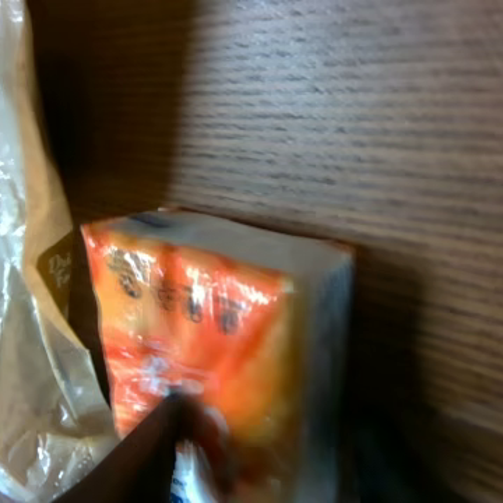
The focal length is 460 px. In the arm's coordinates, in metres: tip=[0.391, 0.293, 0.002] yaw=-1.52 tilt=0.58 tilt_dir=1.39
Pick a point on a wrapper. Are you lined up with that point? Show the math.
Wrapper: at (222, 292)
Going straight down, the gripper lands at: (265, 416)
Gap right in the picture ≈ 0.002 m
Gap up in the picture ≈ 0.033 m
Picture right, in the arm's axes = (cos(yaw), sin(yaw)) = (cos(-1.52), sin(-1.52)) = (0.051, -0.999)
Picture up, in the arm's axes = (-sin(yaw), cos(yaw)) = (0.999, 0.051)
Move = gap right × picture right + gap up × picture up = 0.002 × (0.051, -0.999) + 0.033 × (0.999, 0.051) = (0.033, 0.000) m
Goal = tip + move = (0.391, 0.293) + (0.033, 0.000) = (0.424, 0.293) m
Length of the move = √(0.033² + 0.000²) = 0.033 m
Lined up (within 0.02 m)? 0.033 ≥ 0.02, so no
